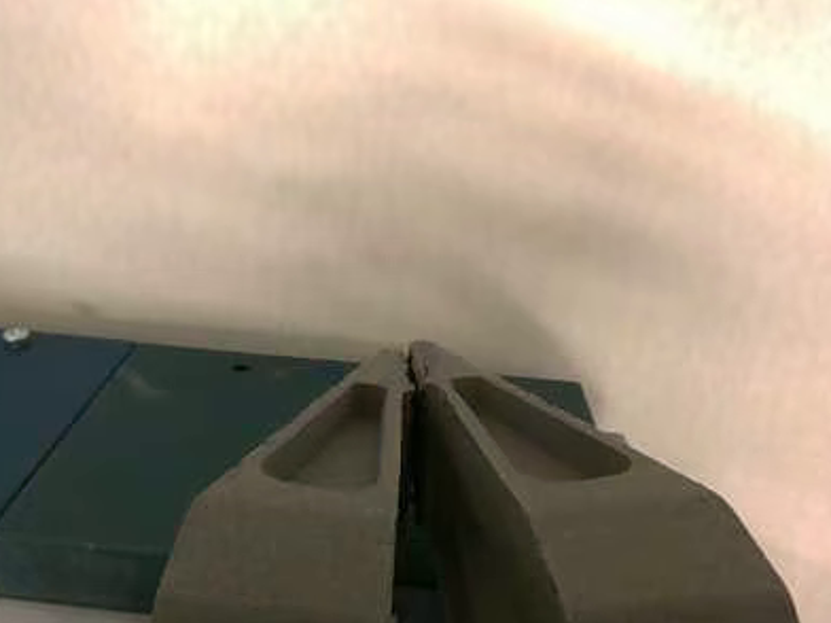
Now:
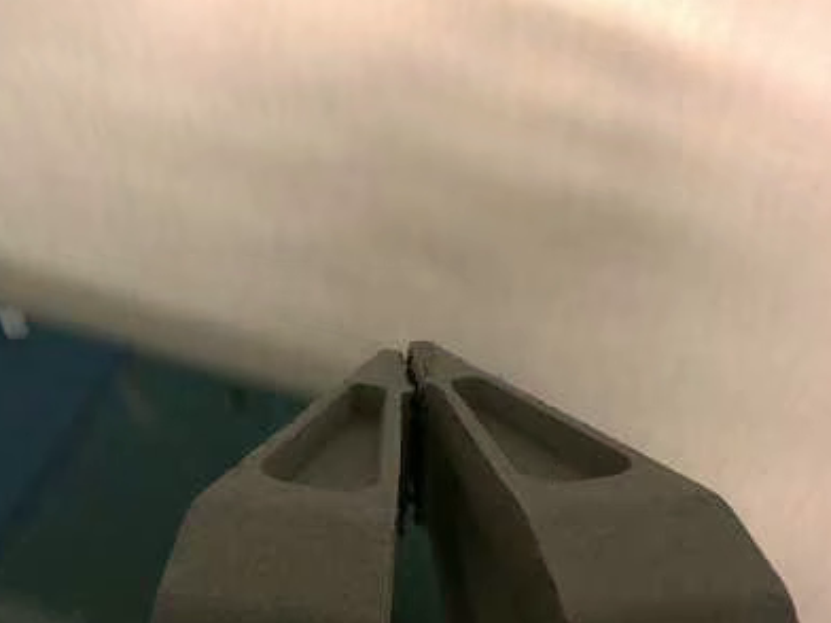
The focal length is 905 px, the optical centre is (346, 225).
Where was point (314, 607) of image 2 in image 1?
on the gripper
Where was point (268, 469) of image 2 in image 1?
on the gripper
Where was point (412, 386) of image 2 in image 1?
on the gripper
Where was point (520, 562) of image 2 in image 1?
on the gripper
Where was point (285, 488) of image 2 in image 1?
on the gripper
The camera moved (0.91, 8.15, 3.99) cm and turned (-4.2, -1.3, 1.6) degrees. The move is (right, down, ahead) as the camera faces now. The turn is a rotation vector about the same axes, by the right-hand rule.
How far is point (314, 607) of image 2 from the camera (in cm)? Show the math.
In image 1: it moves with the camera, so can't triangulate
Depth by eye ≈ 7.0 cm
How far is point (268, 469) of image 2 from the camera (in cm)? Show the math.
In image 1: it moves with the camera, so can't triangulate
Depth by eye ≈ 9.0 cm
